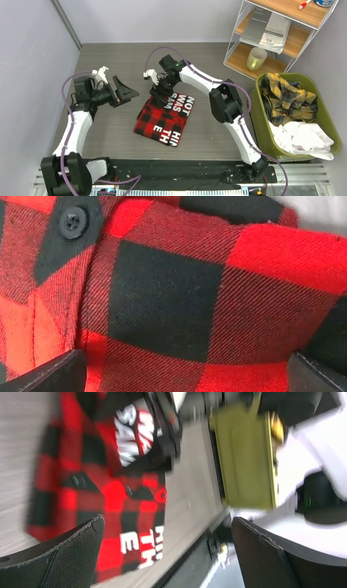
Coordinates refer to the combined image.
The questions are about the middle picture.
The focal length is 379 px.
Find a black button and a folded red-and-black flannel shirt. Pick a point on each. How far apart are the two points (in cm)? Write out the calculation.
Black button: pixel (74, 221), depth ≈ 14.0 cm
Folded red-and-black flannel shirt: pixel (171, 307), depth ≈ 13.5 cm
Offset in the image plane ≈ 4.8 cm
Depth offset = 14.0 − 13.5 = 0.5 cm
Distance = √(offset in the image plane² + depth offset²) = √(4.8² + 0.5²) = 4.8 cm
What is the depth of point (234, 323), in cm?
13.2
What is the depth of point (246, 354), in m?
0.136
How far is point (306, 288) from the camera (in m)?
0.125
